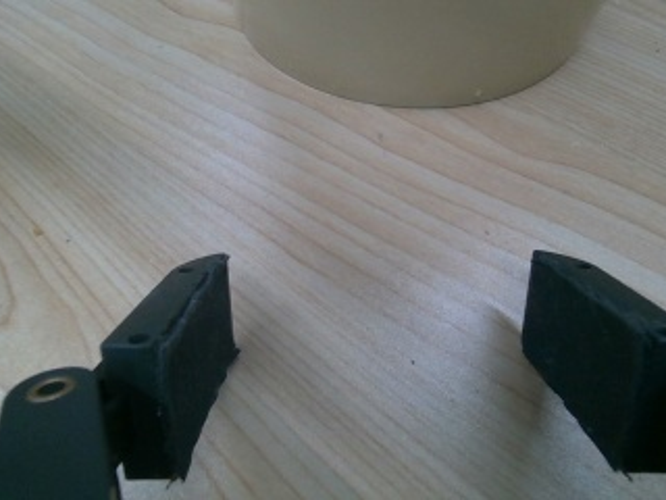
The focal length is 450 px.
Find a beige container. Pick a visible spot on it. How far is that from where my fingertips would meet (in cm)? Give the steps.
Where the fingertips would meet: at (376, 276), depth: about 11.2 cm
Beige container: at (408, 46), depth: about 12.7 cm
Ahead = object depth - fingertip depth = 12.7 - 11.2 = 1.5 cm
Right of the fingertips: about 1.0 cm
Down from the fingertips: about -6.3 cm
Distance = sqrt(ahead^2 + right^2 + down^2) = sqrt(1.5^2 + 1.0^2 + (-6.3)^2) = 6.6 cm
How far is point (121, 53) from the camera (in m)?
0.159
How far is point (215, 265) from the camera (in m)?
0.081
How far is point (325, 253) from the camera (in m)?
0.118
